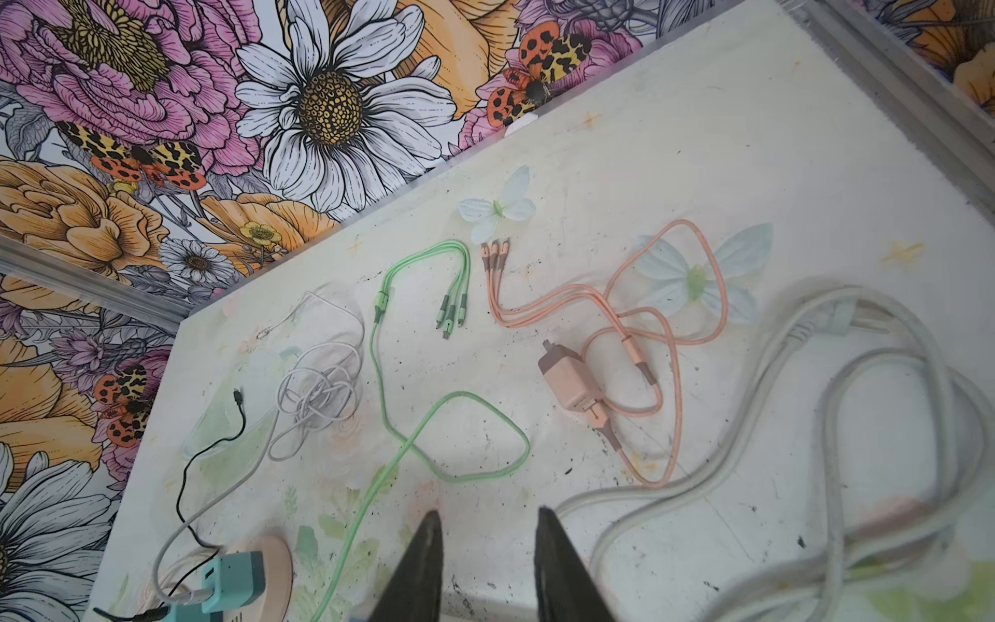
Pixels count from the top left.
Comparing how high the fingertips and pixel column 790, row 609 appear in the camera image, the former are higher.
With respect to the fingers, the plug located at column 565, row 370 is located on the right.
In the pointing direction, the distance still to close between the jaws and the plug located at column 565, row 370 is 17.4 centimeters.
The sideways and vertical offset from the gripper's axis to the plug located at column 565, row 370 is 6.0 centimeters to the right and 6.8 centimeters down.
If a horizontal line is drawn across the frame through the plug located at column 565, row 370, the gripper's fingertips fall below it.
